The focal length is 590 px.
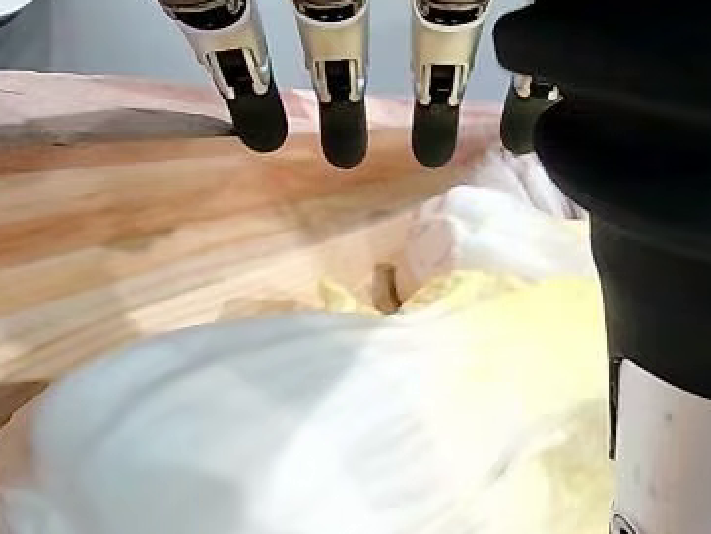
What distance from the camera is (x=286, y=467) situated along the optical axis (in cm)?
12.2

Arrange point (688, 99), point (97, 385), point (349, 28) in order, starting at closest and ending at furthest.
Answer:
point (688, 99)
point (97, 385)
point (349, 28)

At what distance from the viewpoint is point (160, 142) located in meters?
0.19

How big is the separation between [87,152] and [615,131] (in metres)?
0.15

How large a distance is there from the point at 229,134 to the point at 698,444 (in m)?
0.17

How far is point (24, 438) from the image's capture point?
0.12 metres

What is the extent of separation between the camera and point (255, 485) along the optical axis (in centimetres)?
11.7

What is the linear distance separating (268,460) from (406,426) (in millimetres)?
38

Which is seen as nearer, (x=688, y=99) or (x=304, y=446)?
(x=688, y=99)

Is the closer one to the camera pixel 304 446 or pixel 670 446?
pixel 670 446

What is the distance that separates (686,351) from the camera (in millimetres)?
69

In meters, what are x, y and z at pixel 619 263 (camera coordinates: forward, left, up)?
(0.070, -0.032, 0.000)

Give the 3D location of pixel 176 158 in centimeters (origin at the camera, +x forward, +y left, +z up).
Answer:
(19.8, 5.6, 3.4)

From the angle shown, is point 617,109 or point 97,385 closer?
point 617,109

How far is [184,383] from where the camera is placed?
124mm

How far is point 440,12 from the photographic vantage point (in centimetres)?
13.7

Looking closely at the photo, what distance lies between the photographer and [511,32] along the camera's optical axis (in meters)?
0.07

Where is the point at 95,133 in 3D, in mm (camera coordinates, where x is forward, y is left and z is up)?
(177, 72, 37)

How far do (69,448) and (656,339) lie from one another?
0.337 ft

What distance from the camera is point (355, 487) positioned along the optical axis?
0.13 metres

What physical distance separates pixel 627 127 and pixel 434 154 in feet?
0.43

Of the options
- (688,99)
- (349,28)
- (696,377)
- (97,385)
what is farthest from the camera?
(349,28)
